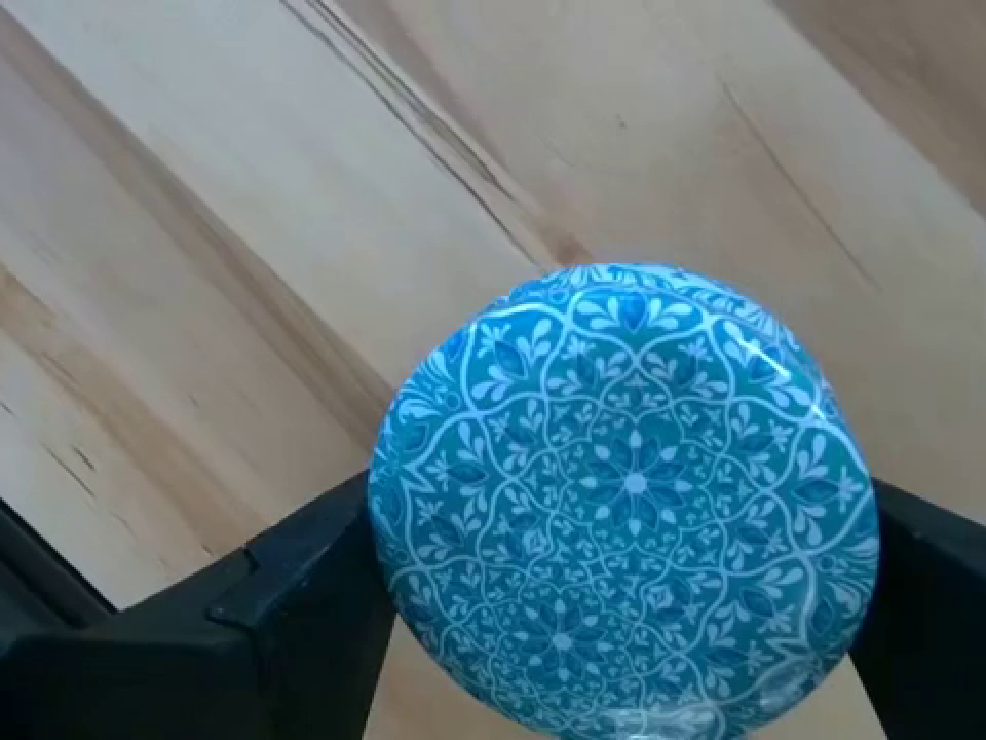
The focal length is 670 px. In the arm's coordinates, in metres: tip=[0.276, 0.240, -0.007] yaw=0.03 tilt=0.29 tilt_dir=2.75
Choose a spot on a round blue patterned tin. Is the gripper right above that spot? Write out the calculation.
Round blue patterned tin: pixel (629, 494)
Going straight down, the gripper lands at: (618, 481)
Gap right in the picture ≈ 0.006 m
Gap up in the picture ≈ 0.013 m
Picture right, in the arm's axes = (cos(yaw), sin(yaw)) = (cos(0.03), sin(0.03)) = (1.000, 0.030)
Picture up, in the arm's axes = (-sin(yaw), cos(yaw)) = (-0.030, 1.000)
Move = gap right × picture right + gap up × picture up = 0.006 × (1.000, 0.030) + 0.013 × (-0.030, 1.000) = (0.006, 0.013) m
Goal = tip + move = (0.276, 0.240) + (0.006, 0.013) = (0.282, 0.253) m
Length of the move = √(0.006² + 0.013²) = 0.014 m
Lined up (within 0.02 m)? 0.014 < 0.02, so yes
